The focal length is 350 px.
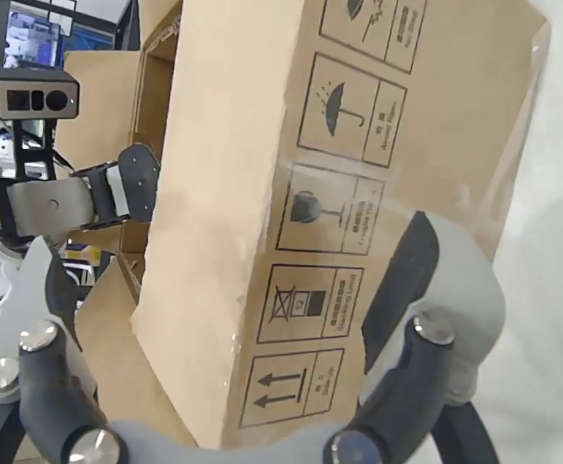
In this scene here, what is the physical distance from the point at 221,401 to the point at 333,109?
0.423 ft

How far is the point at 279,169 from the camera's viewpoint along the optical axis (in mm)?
132

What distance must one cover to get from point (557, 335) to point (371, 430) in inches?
6.88

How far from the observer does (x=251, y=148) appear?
0.14 m

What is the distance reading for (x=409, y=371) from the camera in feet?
0.25

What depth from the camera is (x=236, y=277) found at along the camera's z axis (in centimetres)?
14.8

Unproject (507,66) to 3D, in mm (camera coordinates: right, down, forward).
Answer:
(117, -84, 181)

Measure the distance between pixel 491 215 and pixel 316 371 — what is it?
131 millimetres

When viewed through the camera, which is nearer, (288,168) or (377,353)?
(377,353)

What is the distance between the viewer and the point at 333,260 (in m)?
0.16

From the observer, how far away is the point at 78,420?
64mm

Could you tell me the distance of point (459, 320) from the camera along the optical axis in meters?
0.08

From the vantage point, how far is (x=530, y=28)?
182mm

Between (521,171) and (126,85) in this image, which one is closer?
(521,171)

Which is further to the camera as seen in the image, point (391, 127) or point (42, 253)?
point (391, 127)

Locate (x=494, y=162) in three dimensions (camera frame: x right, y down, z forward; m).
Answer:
(0.116, -0.037, 0.197)

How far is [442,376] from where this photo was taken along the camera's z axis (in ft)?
0.25

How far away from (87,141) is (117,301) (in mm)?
212

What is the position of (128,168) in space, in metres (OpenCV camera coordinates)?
(-0.115, -0.045, 0.255)

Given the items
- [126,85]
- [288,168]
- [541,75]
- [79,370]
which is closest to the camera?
[79,370]

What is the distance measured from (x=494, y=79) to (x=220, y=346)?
7.31 inches

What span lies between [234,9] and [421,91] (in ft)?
0.31

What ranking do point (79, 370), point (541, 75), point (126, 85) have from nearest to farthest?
point (79, 370) < point (541, 75) < point (126, 85)
